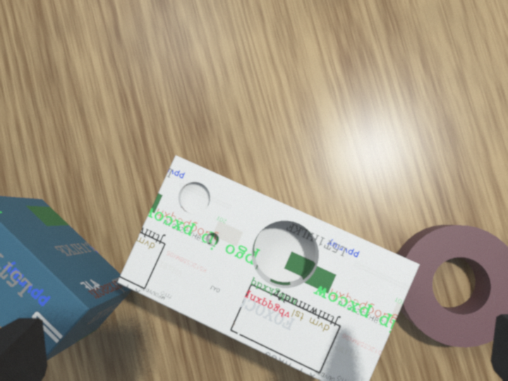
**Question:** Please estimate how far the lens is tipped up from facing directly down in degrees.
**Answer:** 5 degrees

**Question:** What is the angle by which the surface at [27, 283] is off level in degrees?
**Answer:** 0 degrees

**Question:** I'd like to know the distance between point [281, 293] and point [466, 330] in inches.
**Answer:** 4.7 inches

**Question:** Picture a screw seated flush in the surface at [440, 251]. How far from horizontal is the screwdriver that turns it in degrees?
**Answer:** 90 degrees

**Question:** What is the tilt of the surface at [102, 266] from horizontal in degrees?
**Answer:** 90 degrees

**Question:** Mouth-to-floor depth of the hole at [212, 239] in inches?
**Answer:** 0.3 inches

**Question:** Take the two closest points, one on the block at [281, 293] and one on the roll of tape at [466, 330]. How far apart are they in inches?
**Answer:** 0.4 inches

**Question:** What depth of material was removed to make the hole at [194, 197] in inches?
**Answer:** 0.2 inches

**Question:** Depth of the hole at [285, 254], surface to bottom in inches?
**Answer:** 0.7 inches

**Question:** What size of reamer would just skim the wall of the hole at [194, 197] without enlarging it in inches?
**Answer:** 0.6 inches

